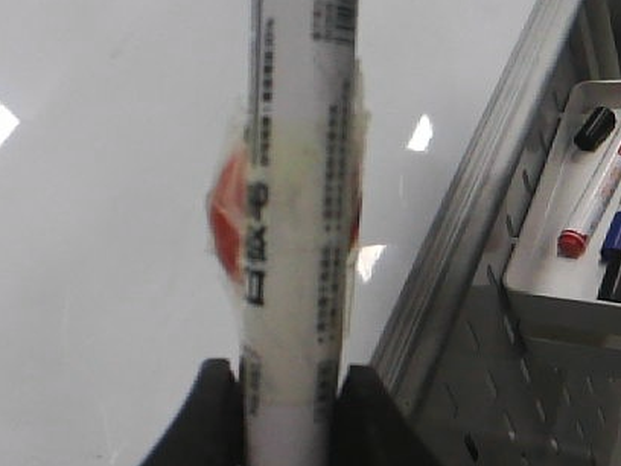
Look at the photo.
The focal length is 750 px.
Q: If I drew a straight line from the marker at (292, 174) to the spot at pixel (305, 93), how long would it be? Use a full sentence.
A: Going straight from the marker at (292, 174) to the spot at pixel (305, 93) covers 1.1 cm.
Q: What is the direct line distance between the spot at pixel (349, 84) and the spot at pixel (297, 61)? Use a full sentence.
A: A straight line from the spot at pixel (349, 84) to the spot at pixel (297, 61) would be 0.8 cm long.
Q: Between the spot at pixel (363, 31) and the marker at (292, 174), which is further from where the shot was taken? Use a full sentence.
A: Of the marker at (292, 174) and the spot at pixel (363, 31), the more remote from the camera is the spot at pixel (363, 31).
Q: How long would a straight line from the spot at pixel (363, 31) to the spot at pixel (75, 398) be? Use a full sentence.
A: Measured in 3D, the distance from the spot at pixel (363, 31) to the spot at pixel (75, 398) is 19.3 cm.
